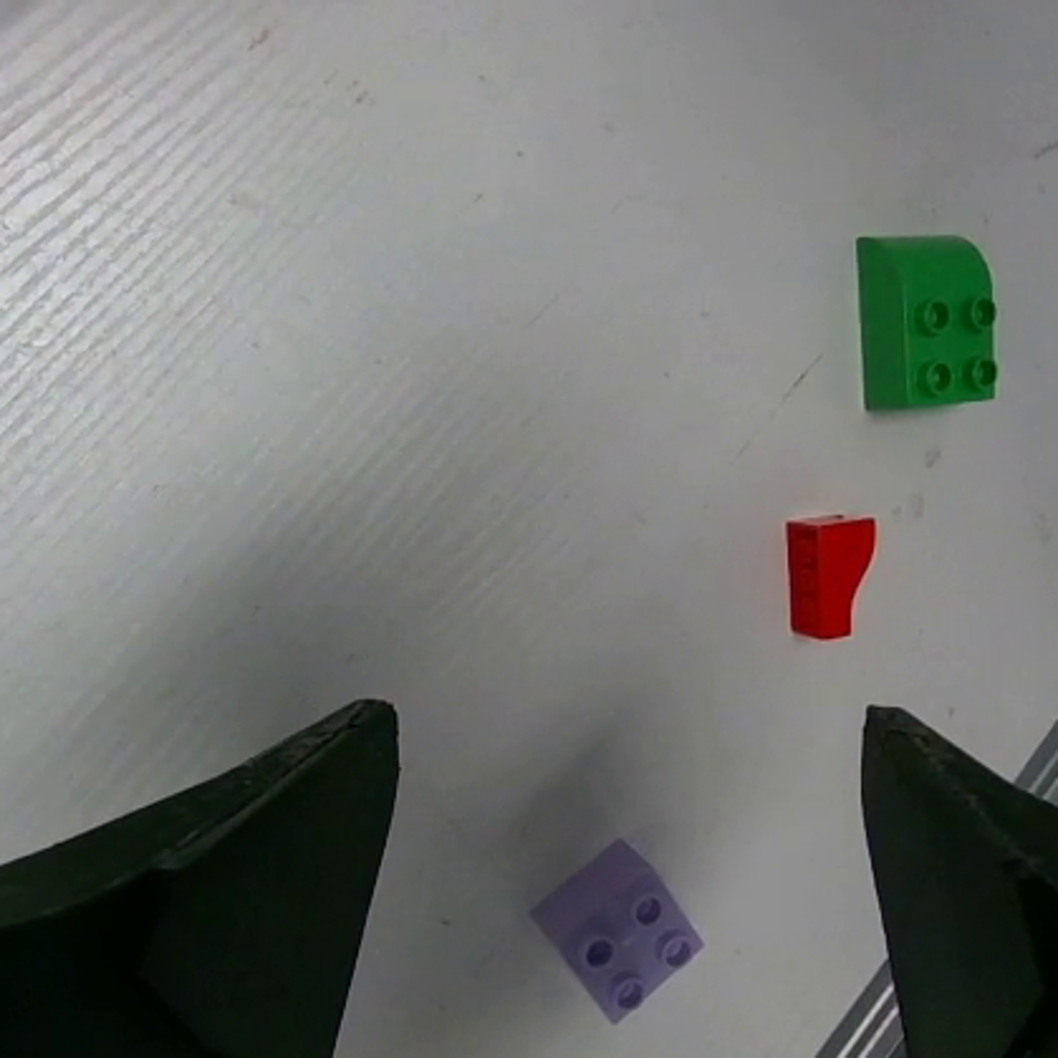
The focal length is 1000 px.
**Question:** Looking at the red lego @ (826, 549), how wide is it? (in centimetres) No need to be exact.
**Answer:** 2 centimetres.

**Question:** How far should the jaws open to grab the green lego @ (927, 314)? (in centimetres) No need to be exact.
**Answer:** 4 centimetres.

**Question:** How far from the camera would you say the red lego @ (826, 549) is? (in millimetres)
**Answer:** 268 millimetres.

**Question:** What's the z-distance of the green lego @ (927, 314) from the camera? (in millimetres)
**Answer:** 261 millimetres.

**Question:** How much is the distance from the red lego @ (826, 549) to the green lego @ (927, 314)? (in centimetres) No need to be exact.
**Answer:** 7 centimetres.

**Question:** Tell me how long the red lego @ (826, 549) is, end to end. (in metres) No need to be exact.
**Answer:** 0.03 metres.

